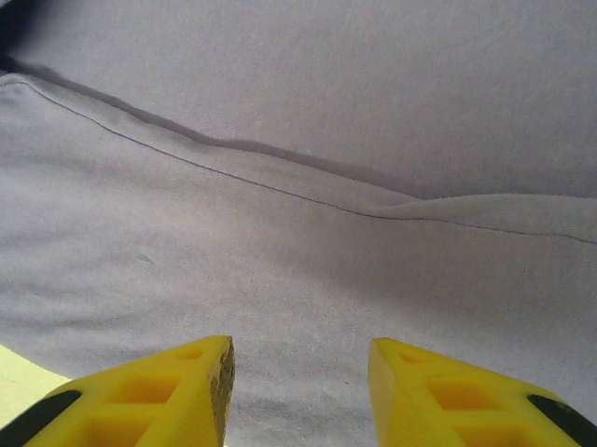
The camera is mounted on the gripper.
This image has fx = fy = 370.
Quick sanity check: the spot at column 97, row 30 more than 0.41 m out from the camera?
no

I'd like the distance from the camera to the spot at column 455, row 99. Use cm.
13.3 cm

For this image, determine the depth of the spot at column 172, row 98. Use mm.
159 mm

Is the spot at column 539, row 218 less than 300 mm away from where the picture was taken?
yes

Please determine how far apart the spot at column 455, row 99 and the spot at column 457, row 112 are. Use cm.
0.5 cm

